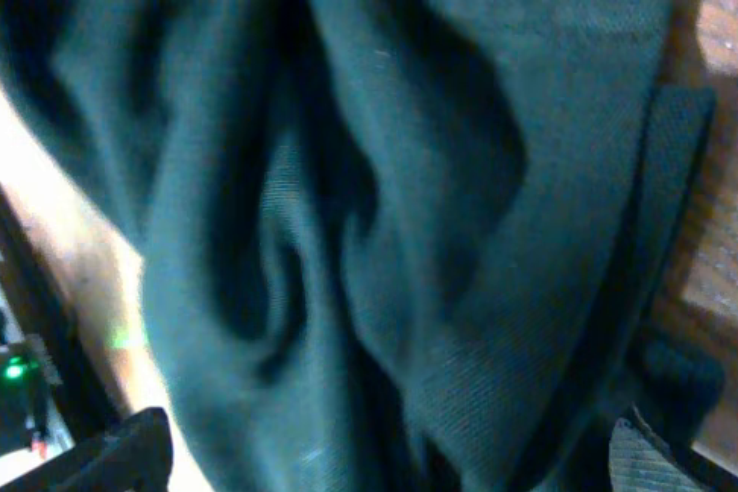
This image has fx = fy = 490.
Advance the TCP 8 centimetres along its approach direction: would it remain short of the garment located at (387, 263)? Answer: nope
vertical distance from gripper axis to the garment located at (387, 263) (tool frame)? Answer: up: 2.5 centimetres
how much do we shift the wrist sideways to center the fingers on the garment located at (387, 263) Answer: left: 0.1 centimetres
